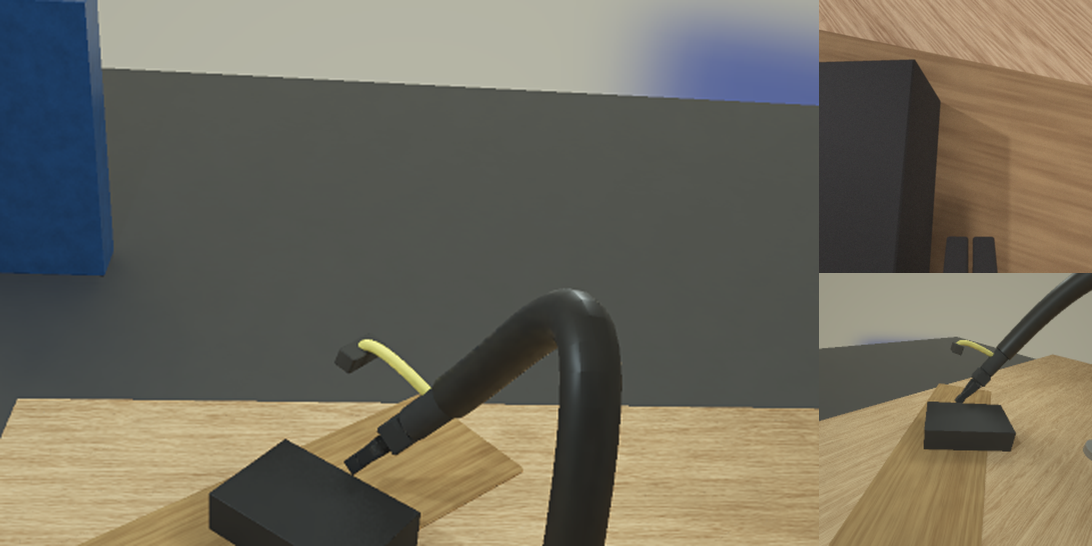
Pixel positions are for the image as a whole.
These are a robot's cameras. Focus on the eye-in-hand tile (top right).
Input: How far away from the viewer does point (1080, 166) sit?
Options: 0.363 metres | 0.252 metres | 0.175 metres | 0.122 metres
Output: 0.175 metres
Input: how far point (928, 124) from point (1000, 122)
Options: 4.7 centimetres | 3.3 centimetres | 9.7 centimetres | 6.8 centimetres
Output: 4.7 centimetres
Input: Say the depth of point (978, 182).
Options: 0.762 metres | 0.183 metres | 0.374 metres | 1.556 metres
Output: 0.183 metres
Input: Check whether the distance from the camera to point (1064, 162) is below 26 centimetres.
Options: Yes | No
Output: Yes
